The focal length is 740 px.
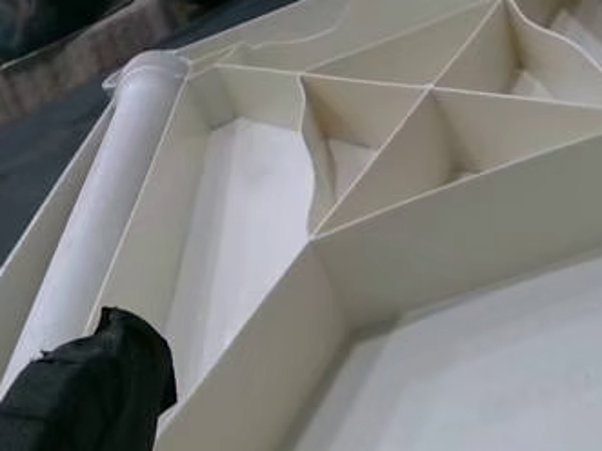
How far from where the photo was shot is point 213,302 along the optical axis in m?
0.25

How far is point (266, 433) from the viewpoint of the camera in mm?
181

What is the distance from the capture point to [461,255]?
0.21 m

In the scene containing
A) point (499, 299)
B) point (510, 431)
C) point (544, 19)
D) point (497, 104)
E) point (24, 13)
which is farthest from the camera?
point (24, 13)

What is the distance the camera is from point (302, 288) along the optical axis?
0.20 m

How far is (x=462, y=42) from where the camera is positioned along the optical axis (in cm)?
32.8

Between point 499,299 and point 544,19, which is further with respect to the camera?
point 544,19

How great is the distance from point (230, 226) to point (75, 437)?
0.23 m

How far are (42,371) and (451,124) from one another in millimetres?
204

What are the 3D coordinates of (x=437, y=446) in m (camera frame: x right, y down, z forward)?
(0.031, 0.050, 0.162)

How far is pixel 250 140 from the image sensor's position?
377mm

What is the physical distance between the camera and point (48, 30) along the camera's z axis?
995 millimetres

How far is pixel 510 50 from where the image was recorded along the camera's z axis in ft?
1.04

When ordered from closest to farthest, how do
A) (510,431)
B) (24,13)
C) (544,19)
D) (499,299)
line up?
(510,431) → (499,299) → (544,19) → (24,13)

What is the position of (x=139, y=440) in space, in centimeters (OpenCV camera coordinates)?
(-2.0, 2.7, 9.3)

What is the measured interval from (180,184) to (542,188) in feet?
0.57

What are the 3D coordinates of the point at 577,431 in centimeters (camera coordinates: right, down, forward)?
(5.8, 4.3, 14.8)

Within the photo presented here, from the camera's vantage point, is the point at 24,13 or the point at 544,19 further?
the point at 24,13

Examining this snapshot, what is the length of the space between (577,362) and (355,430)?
56 millimetres

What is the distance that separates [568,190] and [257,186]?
0.15 m

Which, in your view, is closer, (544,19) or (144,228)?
(144,228)

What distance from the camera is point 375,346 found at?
0.20 metres

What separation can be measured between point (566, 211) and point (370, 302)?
6.1cm
